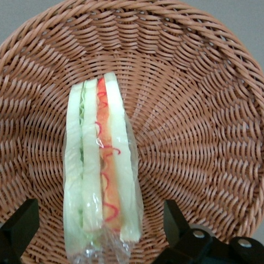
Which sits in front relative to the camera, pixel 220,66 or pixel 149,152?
The nearer one is pixel 220,66.
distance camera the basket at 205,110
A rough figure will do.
Its depth is about 0.24 m.
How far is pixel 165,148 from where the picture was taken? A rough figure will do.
The camera is 0.24 m from pixel 165,148.
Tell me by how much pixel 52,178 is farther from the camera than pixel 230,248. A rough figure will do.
Around 0.14 m, I think.
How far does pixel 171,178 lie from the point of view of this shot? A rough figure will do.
Somewhere near 0.24 m.
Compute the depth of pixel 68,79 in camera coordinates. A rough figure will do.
0.22 m, roughly.
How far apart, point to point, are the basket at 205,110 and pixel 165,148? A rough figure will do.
Close to 0.06 m.
